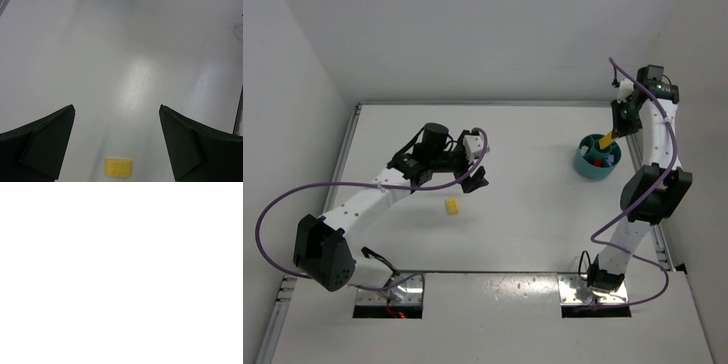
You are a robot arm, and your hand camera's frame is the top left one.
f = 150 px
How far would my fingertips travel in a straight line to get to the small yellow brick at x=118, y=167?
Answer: Roughly 0.220 metres.
